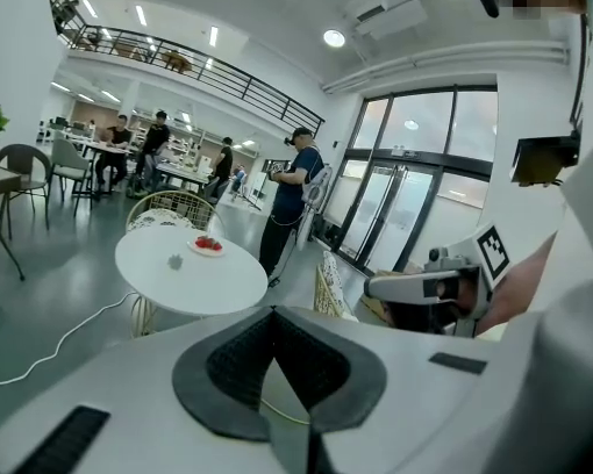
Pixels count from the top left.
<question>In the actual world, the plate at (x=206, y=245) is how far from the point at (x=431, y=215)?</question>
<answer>360 centimetres</answer>
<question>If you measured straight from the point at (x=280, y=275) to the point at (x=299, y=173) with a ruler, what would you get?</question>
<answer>137 centimetres</answer>
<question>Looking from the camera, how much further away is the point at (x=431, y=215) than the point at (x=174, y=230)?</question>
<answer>223 centimetres</answer>
